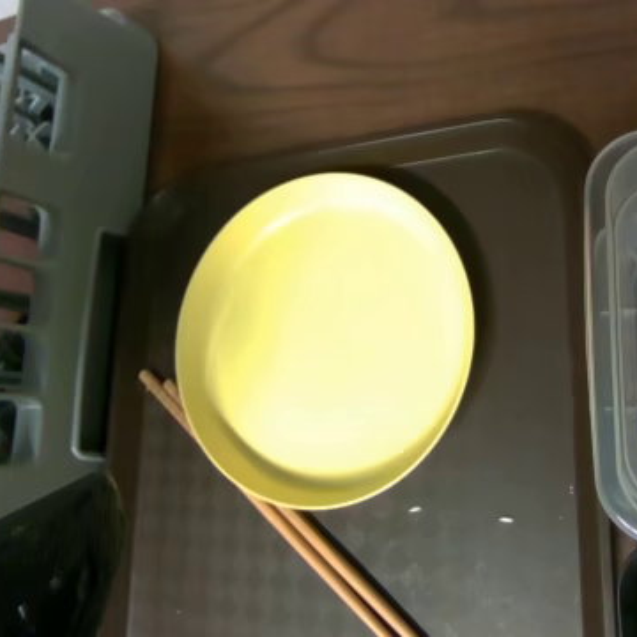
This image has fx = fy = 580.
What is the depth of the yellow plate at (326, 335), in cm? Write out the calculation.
Physical size: about 18.6 cm
Edge pixels: (324, 174), (324, 506)
Size in the image = 506 - 174 = 332 px
Depth = focal length * physical size / size in the image = 580 * 18.6 / 332 = 32.5 cm
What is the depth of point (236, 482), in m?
0.322
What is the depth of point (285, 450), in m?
0.330
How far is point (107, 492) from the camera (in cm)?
9.2
